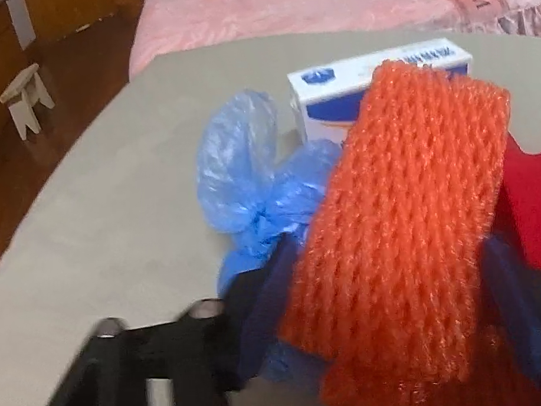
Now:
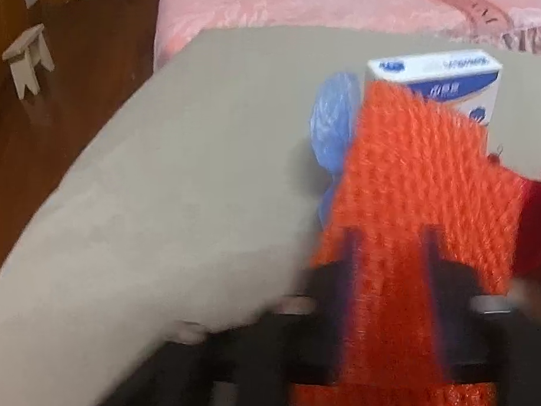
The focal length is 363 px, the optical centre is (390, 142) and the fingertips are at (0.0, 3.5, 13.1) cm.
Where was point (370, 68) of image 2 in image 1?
[291, 82]
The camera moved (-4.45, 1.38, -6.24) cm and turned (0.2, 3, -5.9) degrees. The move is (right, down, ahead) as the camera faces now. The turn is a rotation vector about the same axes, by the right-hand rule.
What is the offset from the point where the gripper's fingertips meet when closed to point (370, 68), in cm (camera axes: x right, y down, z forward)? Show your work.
Match in image 1: (291, 82)
Lens distortion: small
Corrected for the turn = (291, 82) rotated by (-0.2, -3, 5.9) degrees = (277, 71)
Disparity in x = 277 - 370 = -93 px
Pixels from centre = 277 - 390 = -113 px
Depth = (focal length × move right - pixels from centre × move ahead) / disparity = (363 × (-4.45) - (-113) × (-6.24)) / (-93) = (-1615.35 - 705.12) / (-93) = -2320.47 / (-93) = 25.0 cm
Right of the camera = (x - centre x) × depth / focal length = (370 - 390) × 25.0 / 363 = -1.4 cm
Down from the camera = (y - centre y) × depth / focal length = (68 - 142) × 25.0 / 363 = -5.1 cm
Offset = (right, down, depth) - fingertips = (-1.4, -5.1, 25.0) - (0.0, 3.5, 13.1) = (-1.4, -8.6, 11.9) cm
Would closing now pinch that exact spot? no
